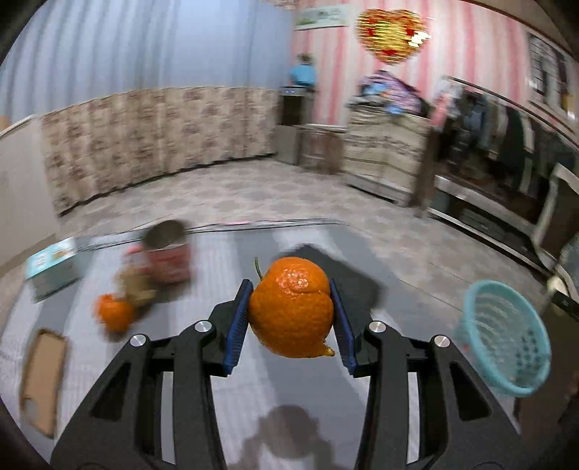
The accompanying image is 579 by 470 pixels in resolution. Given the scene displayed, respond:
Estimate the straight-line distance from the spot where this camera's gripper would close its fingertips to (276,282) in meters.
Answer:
0.036

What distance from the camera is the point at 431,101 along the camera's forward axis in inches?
65.97

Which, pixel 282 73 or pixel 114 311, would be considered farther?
pixel 282 73

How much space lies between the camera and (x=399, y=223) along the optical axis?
5.341 ft

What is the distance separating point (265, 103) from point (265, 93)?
0.136m

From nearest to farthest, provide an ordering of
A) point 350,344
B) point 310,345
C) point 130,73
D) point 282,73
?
point 350,344 → point 310,345 → point 130,73 → point 282,73

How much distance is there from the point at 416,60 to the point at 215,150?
2546 millimetres

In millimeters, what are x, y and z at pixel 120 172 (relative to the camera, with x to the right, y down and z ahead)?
(-1639, -555, 1661)

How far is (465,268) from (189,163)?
9.115ft

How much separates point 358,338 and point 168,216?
63.01 inches

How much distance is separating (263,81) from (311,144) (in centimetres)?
105.6

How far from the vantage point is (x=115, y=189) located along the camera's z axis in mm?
1749

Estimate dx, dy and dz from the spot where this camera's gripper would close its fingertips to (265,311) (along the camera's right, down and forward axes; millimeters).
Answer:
(-10, 0, -39)

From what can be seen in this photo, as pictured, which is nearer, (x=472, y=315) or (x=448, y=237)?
(x=472, y=315)

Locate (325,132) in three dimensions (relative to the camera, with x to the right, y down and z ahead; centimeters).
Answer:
(42.4, -114.7, 243.9)

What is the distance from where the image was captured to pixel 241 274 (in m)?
0.316

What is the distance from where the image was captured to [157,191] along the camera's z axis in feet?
5.833

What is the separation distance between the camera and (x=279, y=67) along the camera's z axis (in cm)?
243.0

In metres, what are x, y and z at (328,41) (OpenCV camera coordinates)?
(0.499, -2.419, 2.072)

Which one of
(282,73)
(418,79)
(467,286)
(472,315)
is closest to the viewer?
(472,315)

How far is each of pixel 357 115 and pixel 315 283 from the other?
219.5cm

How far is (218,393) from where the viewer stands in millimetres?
162

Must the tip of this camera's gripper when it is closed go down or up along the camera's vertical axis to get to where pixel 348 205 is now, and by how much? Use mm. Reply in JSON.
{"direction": "up", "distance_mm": 241}

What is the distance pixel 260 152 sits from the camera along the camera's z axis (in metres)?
2.895

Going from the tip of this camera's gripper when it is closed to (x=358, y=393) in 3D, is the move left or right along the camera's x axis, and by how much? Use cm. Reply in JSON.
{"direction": "right", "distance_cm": 7.0}

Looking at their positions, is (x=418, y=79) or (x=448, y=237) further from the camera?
(x=418, y=79)

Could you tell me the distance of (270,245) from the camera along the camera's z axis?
1.257ft
